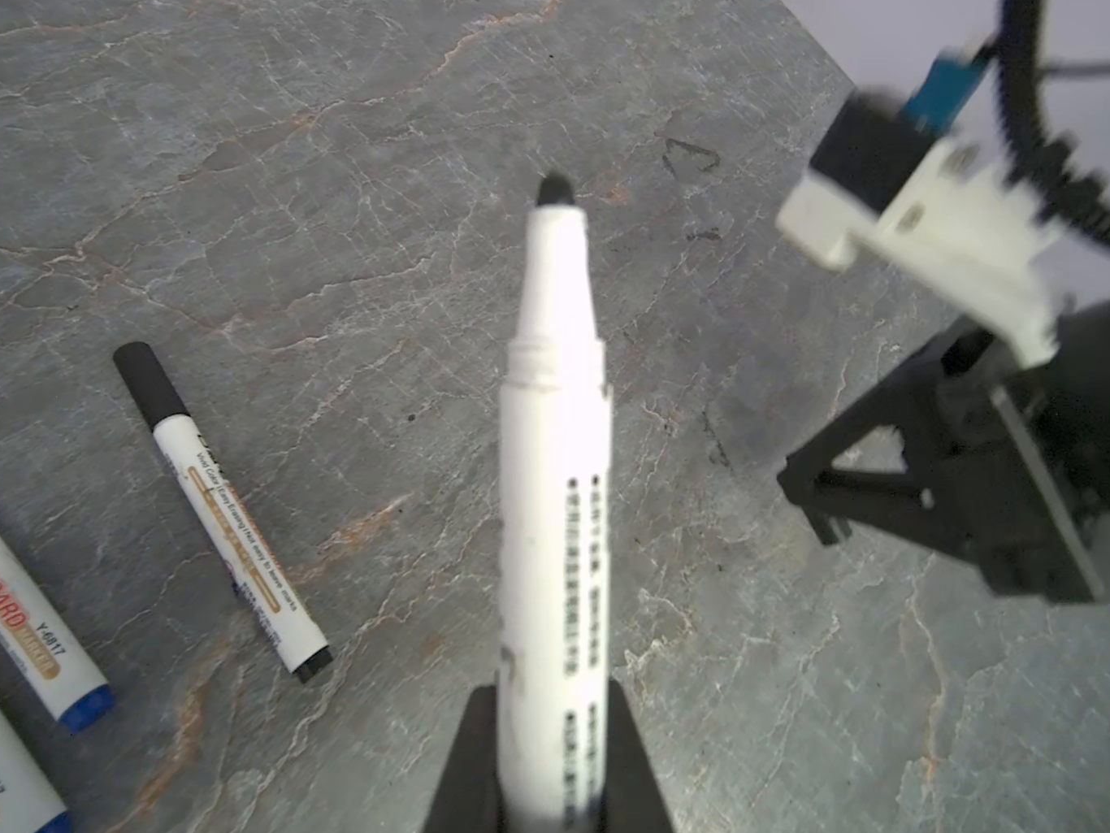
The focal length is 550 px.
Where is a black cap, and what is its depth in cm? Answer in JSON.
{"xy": [158, 400], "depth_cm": 20.6}
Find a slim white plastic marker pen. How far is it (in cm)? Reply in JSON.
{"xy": [11, 796], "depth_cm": 15.4}
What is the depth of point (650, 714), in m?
0.22
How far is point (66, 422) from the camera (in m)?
0.20
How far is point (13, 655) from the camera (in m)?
0.17
